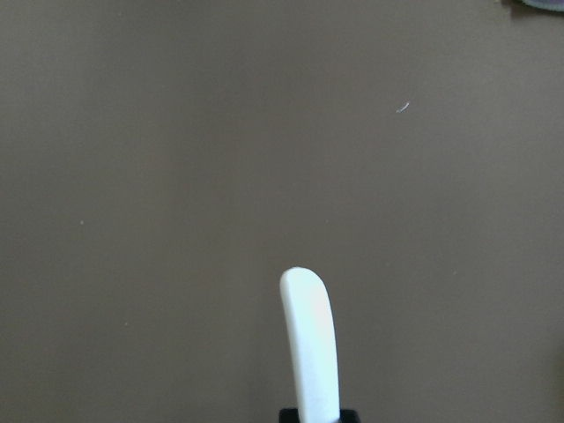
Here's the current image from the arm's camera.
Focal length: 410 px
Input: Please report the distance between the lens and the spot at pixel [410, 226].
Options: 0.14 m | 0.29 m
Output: 0.29 m
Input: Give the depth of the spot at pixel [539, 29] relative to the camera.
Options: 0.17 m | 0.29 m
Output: 0.29 m
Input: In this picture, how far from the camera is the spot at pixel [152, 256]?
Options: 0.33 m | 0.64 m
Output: 0.33 m
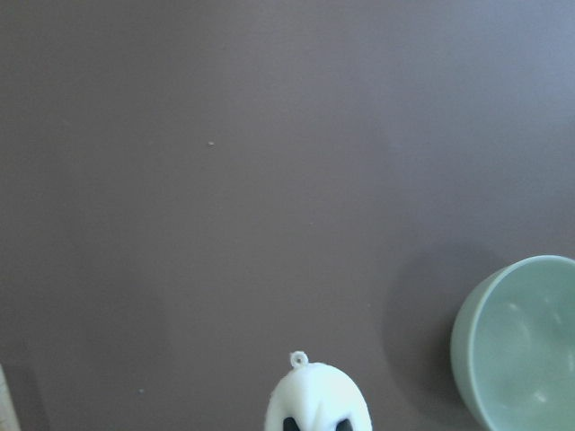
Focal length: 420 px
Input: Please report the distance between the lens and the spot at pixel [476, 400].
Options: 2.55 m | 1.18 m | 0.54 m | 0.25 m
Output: 0.25 m
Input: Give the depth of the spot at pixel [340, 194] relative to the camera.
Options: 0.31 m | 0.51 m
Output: 0.31 m
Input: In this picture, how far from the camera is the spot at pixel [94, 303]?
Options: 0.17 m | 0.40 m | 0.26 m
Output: 0.26 m
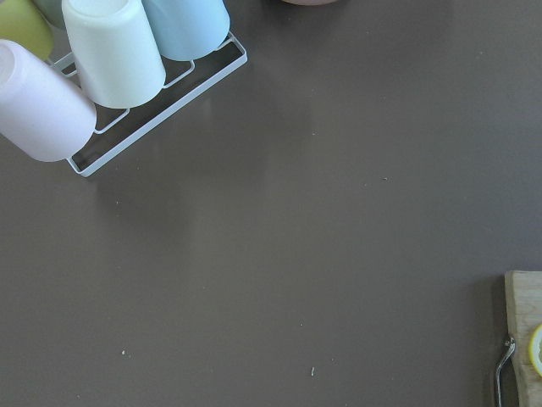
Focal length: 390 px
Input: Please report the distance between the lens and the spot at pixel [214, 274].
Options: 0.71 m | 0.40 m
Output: 0.40 m
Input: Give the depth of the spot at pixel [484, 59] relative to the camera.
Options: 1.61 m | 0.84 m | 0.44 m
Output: 0.44 m
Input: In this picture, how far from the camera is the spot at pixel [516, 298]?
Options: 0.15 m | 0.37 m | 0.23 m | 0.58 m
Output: 0.37 m
